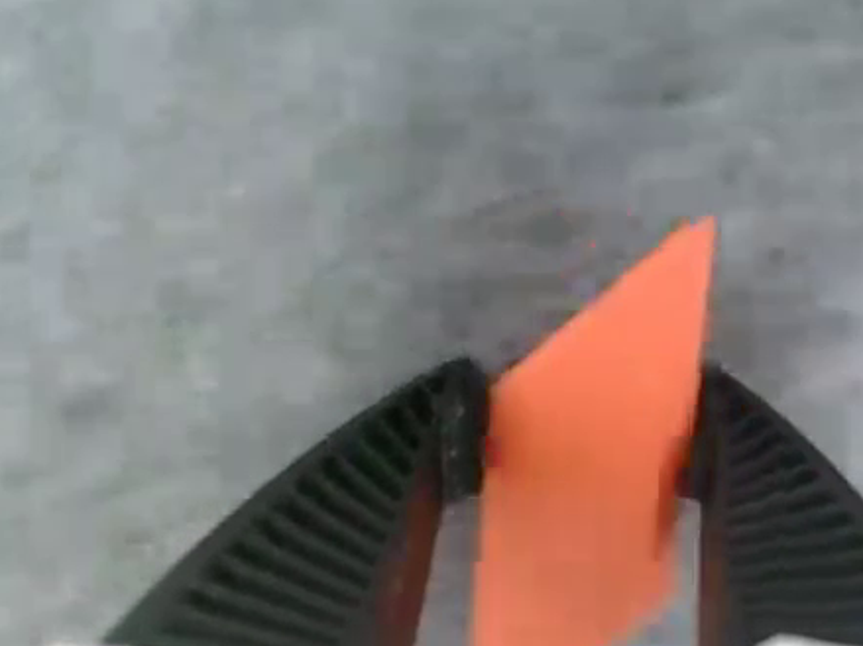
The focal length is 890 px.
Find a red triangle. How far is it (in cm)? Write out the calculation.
Location: (592, 419)
Opposite edges: (494, 454), (674, 476)
Span in pixels = √((674 − 494)² + (476 − 454)²) = 181 px
Physical span ≈ 2.4 cm
Distance = focal length × physical span ÷ span in pixels = 890 × 2.4 ÷ 181 = 11.8 cm
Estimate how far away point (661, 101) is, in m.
0.117
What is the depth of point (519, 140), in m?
0.116
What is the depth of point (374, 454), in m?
0.105
